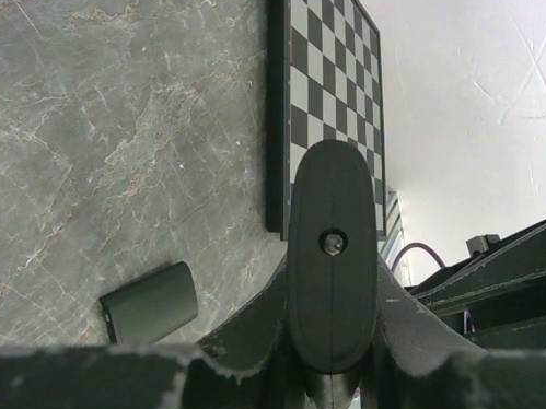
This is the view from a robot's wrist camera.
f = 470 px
- true distance the spot at (399, 63) to the spot at (324, 182) (cm): 68.8
- the spot at (223, 236) compared to the spot at (399, 63), nearer: spot at (223, 236)
- larger camera distance the spot at (343, 84) or the spot at (324, 182): spot at (343, 84)
- viewer distance to the spot at (393, 170) (cm): 78.4
- true distance the spot at (23, 323) to the spot at (344, 167) (cm): 20.0
- the spot at (23, 323) camera depth (cm): 22.8
- the spot at (344, 167) distance from viewpoint (cm): 8.2
- est. distance the spot at (393, 170) to the spot at (223, 236) (cm): 49.2
